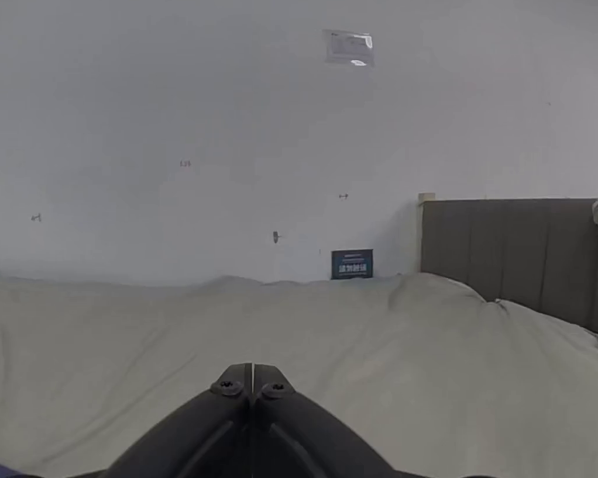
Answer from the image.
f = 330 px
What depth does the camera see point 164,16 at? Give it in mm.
1083 millimetres.
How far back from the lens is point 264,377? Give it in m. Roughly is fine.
Roughly 0.10 metres.
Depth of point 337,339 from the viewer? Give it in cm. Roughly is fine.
I'd say 68 centimetres.
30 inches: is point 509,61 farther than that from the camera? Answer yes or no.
Yes
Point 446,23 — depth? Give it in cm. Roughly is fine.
Around 134 centimetres.
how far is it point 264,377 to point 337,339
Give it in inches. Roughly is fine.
Somewhere around 24 inches.
